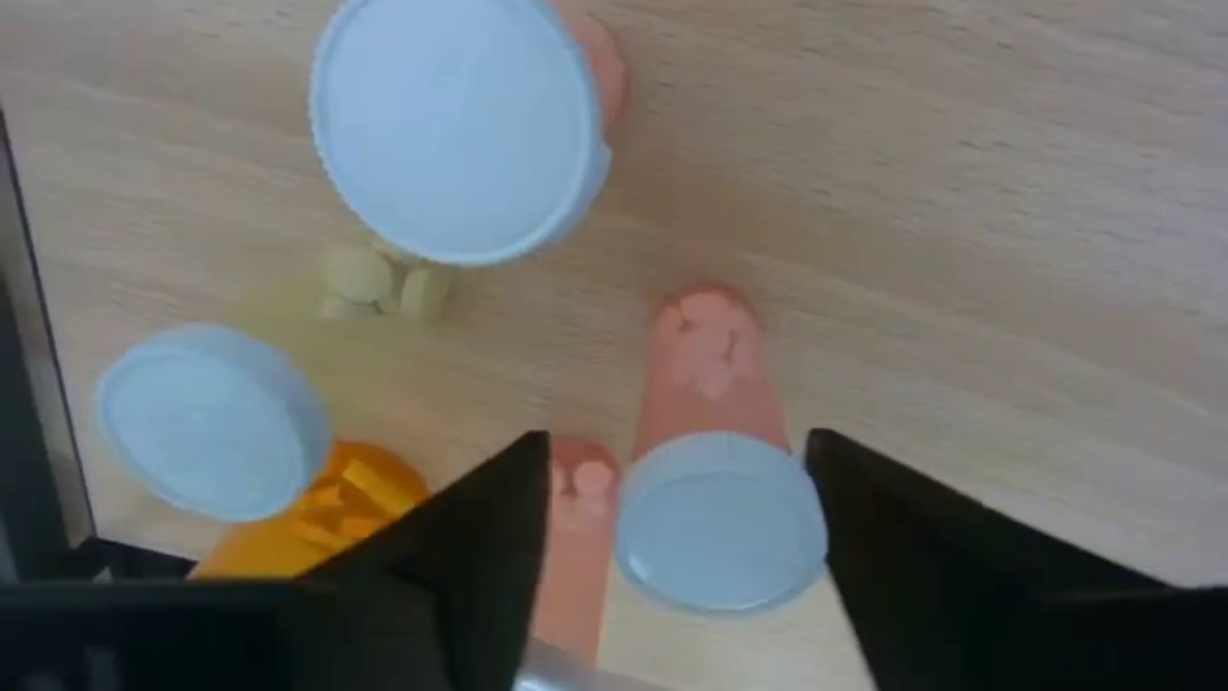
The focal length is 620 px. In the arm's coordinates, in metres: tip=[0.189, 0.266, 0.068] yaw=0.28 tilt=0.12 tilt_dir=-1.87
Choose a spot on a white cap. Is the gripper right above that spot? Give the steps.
White cap: pixel (453, 89)
Where the gripper would land: (677, 460)
Error right in the image ≈ -0.022 m
Error up in the image ≈ 0.062 m
Image right, in the arm's axes = (cos(yaw), sin(yaw)) = (cos(0.28), sin(0.28)) = (0.961, 0.276)
Image up, in the arm's axes = (-sin(yaw), cos(yaw)) = (-0.276, 0.961)
Move = error right · image right + error up · image up = -0.022 · (0.961, 0.276) + 0.062 · (-0.276, 0.961) = (-0.038, 0.054) m
New position = tip + move = (0.189, 0.266) + (-0.038, 0.054) = (0.151, 0.320) m
Length of the move = √((-0.038)² + 0.054²) = 0.066 m
Lined up (within 0.02 m)? 0.066 ≥ 0.02, so no
